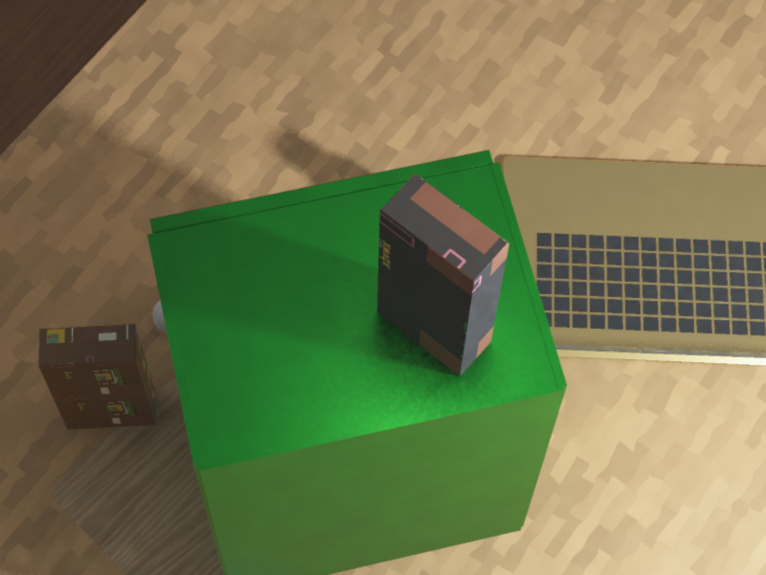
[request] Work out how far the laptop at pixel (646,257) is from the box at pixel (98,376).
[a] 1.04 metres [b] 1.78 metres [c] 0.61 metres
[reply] [c]
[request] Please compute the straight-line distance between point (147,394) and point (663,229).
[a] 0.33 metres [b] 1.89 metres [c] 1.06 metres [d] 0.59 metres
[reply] [d]
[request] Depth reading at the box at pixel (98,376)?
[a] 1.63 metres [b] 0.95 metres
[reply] [a]
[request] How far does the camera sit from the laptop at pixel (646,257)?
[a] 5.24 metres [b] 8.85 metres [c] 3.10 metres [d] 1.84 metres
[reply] [d]
